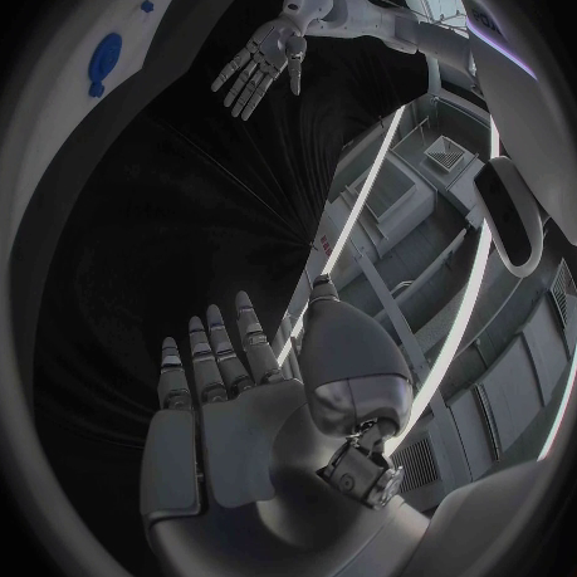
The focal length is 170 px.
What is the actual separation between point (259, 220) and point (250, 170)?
0.215 m

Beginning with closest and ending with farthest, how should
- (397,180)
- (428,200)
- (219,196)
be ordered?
(219,196), (428,200), (397,180)

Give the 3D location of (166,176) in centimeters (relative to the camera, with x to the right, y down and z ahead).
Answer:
(-50.2, -36.7, 52.9)

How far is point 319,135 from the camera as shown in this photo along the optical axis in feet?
3.005

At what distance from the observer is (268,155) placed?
75.2cm

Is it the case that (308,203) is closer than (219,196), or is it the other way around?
(219,196)

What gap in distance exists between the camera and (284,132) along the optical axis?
742mm

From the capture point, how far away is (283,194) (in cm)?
88.7

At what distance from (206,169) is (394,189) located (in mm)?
2231

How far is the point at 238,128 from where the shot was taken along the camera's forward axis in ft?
2.005

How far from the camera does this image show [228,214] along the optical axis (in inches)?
29.82

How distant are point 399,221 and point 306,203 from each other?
1476mm

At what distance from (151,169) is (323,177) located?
1040 millimetres

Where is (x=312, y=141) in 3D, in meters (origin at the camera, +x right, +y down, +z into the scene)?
(0.151, -0.731, 0.893)

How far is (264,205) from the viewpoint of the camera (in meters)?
0.850

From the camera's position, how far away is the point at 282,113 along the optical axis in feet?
2.232

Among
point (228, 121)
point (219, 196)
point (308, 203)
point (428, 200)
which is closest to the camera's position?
point (228, 121)

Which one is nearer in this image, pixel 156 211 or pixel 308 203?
pixel 156 211

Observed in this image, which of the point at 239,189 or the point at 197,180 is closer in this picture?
the point at 197,180

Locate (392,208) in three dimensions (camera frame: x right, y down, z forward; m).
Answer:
(1.330, -0.812, 1.821)

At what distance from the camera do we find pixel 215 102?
497 mm

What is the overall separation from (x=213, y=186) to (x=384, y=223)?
2.004 metres

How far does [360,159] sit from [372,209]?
2.443 feet
